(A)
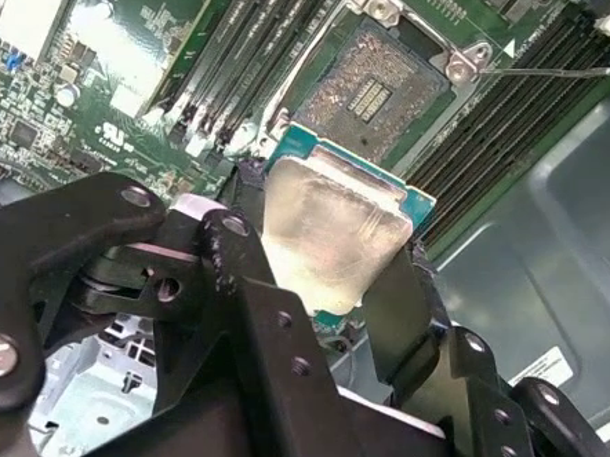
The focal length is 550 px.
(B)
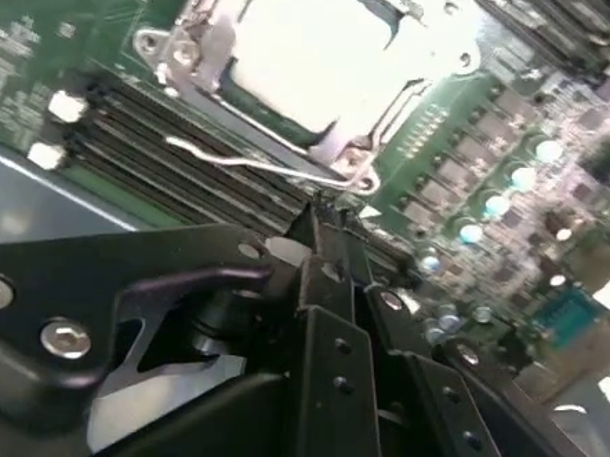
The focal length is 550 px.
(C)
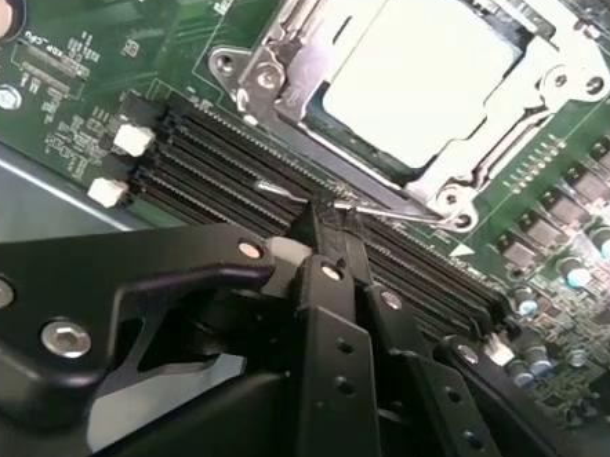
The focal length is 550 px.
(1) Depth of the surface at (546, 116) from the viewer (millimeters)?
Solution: 166
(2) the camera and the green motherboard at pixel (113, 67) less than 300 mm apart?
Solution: yes
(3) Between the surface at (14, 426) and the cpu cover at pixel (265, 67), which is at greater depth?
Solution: cpu cover at pixel (265, 67)
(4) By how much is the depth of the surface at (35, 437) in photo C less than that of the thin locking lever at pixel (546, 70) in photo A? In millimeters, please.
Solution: 192
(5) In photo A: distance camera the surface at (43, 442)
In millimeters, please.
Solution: 277
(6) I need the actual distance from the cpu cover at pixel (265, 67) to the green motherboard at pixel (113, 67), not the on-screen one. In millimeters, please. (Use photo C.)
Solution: 46
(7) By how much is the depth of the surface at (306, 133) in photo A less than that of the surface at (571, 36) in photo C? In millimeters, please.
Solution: 21
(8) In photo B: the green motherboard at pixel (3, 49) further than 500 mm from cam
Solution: no
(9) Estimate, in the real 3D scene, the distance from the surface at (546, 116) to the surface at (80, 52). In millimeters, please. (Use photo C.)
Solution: 140
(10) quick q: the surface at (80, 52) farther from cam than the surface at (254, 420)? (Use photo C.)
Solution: yes
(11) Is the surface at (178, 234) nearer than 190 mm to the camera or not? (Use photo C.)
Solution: yes
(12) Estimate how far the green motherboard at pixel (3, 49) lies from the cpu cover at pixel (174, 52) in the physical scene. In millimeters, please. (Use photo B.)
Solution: 61
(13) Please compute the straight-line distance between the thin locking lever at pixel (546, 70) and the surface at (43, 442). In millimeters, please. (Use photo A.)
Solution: 310
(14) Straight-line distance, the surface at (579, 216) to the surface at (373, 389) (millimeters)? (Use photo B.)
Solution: 171
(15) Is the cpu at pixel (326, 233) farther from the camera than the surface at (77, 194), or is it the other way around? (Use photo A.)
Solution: cpu at pixel (326, 233)
